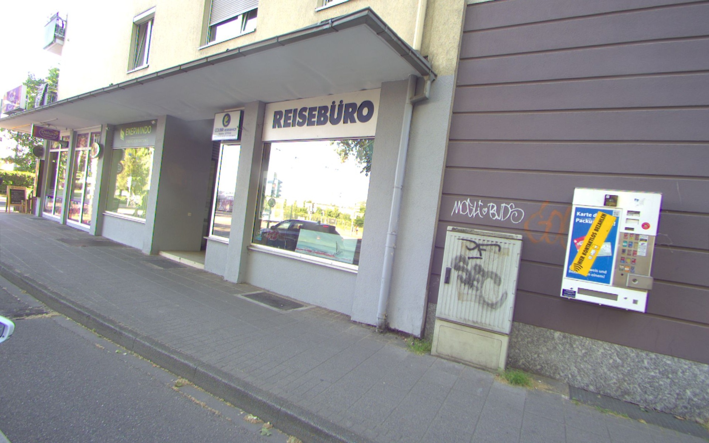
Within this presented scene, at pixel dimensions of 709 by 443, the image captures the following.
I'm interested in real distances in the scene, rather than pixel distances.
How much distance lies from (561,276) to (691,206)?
4.00 feet

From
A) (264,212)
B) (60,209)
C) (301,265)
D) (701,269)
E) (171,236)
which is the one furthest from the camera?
(60,209)

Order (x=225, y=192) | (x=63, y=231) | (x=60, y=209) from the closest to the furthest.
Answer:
(x=225, y=192)
(x=63, y=231)
(x=60, y=209)

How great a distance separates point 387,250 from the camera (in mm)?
4547

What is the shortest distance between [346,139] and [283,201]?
1.57m

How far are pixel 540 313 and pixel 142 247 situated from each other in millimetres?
9034

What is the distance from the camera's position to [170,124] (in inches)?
335

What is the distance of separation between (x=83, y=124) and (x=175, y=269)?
707cm

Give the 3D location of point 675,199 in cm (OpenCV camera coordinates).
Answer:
(292, -28, 333)

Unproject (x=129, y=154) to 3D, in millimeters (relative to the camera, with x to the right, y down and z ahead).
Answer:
(-6916, -2243, 11095)

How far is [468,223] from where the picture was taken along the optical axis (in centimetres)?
421

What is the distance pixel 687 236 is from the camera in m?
3.29

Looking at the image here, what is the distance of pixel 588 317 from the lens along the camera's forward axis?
142 inches

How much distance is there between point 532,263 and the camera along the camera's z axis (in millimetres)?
3898

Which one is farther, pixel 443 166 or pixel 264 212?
pixel 264 212

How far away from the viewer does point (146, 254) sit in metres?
8.56

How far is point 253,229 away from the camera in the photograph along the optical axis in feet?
21.6

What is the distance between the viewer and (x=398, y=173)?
4495mm

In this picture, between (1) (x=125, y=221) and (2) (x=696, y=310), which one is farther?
(1) (x=125, y=221)

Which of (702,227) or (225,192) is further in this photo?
(225,192)

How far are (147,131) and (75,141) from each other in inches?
213

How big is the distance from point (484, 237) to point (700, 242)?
71.9 inches

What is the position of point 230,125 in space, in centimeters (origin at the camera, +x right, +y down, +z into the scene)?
(-237, -192, 687)
